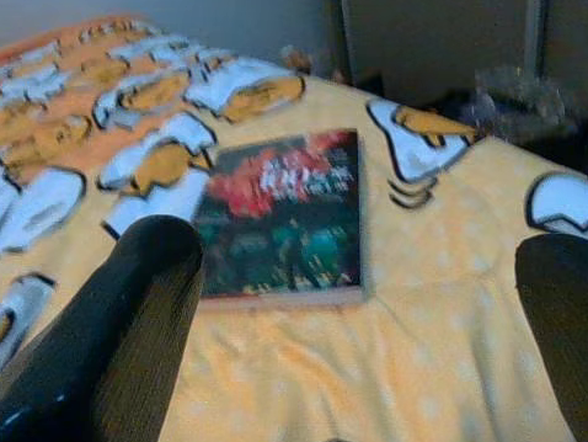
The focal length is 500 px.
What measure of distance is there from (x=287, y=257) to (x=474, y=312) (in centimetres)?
13.0

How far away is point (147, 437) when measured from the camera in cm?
7.9

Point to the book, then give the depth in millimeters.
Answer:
[282,214], 396 millimeters

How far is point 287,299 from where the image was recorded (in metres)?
0.329

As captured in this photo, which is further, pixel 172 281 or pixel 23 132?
pixel 23 132

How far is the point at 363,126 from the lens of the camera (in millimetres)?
495

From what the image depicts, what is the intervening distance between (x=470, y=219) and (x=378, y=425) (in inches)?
6.62

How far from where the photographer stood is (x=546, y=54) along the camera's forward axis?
1075mm

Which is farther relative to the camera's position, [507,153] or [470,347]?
[507,153]

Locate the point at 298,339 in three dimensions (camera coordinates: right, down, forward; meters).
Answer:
(0.003, 0.072, 0.309)

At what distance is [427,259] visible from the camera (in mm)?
342

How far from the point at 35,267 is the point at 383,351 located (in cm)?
28.9

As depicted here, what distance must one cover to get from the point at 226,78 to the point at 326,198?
364 mm

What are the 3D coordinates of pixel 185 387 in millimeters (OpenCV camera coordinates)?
(-62, 95, 292)

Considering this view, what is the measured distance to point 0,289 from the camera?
40.0 cm

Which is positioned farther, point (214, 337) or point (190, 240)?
point (214, 337)

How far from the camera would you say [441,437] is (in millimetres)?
263

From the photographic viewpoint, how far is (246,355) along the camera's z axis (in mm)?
304
